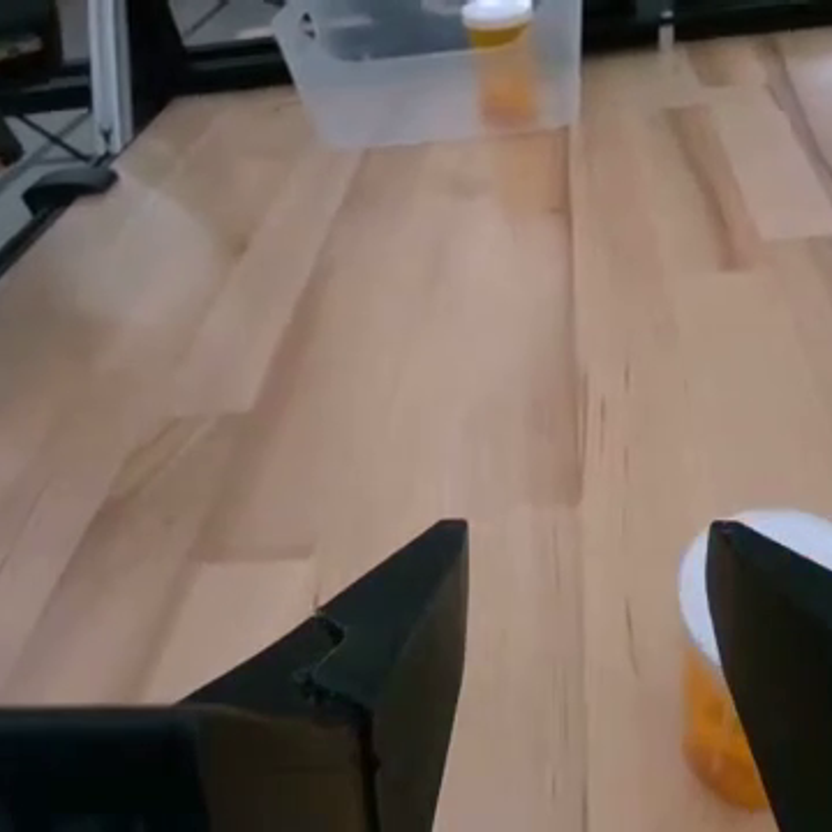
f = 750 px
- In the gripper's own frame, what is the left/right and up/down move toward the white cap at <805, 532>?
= right: 50 millimetres, down: 25 millimetres
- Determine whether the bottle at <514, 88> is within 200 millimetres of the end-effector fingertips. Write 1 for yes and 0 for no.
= 0
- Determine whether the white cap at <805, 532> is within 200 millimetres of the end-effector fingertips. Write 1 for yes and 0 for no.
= 1
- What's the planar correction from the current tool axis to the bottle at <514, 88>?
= left: 20 millimetres, up: 86 millimetres
